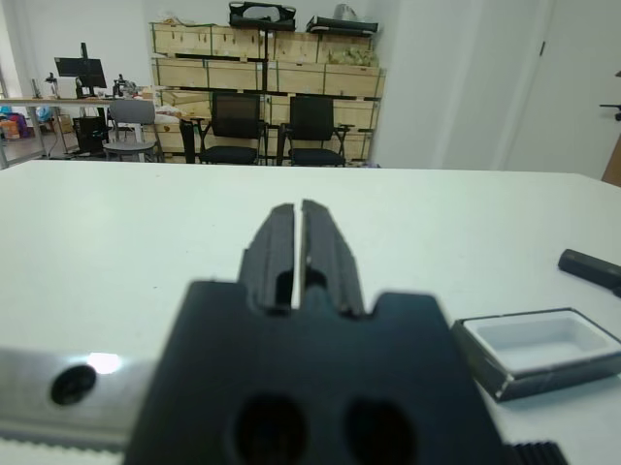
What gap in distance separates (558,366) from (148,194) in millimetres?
552

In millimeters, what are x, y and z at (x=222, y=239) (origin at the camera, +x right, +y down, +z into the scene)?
(-91, 7, 352)

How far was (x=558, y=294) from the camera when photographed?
0.904 ft

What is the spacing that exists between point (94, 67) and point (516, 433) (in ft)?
13.092

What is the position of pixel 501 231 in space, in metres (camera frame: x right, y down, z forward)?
(0.296, -0.005, 0.412)

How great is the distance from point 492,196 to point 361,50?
2.674m

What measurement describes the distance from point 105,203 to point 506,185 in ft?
2.669

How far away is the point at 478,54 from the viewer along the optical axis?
2.369 meters

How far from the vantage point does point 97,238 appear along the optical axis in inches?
13.48

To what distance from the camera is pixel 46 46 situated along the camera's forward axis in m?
2.970

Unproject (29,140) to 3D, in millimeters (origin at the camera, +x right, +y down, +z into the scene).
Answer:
(-3366, -1182, 3529)

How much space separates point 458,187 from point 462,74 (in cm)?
250.6

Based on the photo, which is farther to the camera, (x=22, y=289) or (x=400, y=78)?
(x=400, y=78)

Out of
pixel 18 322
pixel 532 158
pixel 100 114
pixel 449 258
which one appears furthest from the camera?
pixel 100 114

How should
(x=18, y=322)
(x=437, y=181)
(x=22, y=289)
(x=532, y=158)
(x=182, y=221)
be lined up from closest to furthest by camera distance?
(x=18, y=322) → (x=22, y=289) → (x=182, y=221) → (x=437, y=181) → (x=532, y=158)

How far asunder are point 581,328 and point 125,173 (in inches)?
28.84

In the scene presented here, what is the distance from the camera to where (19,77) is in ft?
9.797

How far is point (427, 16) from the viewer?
2.328 m

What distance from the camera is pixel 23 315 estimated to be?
22.1 centimetres

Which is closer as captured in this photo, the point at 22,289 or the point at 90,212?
the point at 22,289

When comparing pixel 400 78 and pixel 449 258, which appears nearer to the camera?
pixel 449 258

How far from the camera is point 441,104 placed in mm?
2573

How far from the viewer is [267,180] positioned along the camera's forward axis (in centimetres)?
61.2
